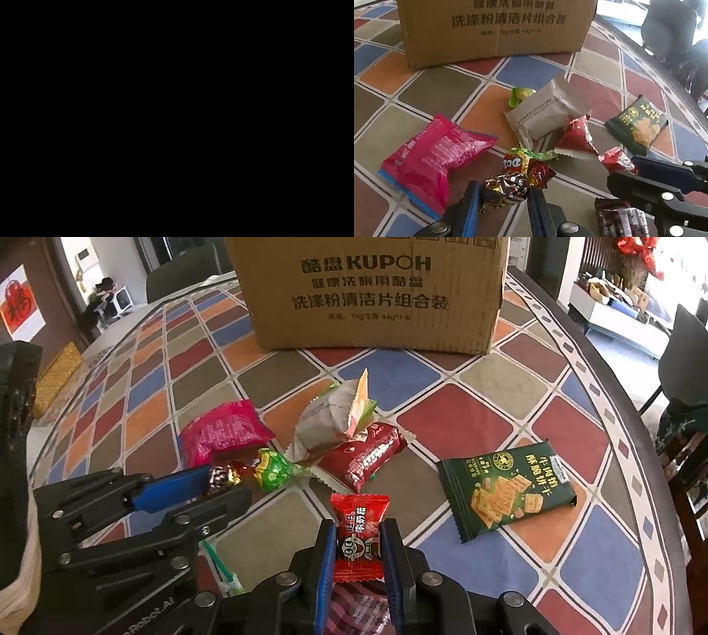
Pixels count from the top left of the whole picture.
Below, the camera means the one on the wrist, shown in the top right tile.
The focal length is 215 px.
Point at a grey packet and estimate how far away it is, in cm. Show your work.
Position in the image: (545, 112)
Edges: (514, 131), (577, 91)
Apparent size = √((577 - 514)² + (131 - 91)²) = 75 px
Actual size ≈ 5.8 cm
Distance from the camera = focal length · actual size / apparent size = 215 · 5.8 / 75 = 16.6 cm
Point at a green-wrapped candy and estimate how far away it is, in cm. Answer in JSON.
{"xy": [519, 161], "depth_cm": 13.6}
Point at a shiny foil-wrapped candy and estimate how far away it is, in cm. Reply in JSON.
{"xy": [507, 187], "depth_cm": 11.4}
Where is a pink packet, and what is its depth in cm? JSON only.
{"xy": [436, 161], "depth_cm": 12.7}
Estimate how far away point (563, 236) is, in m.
0.074
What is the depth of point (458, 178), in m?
0.151
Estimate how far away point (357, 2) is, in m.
0.418
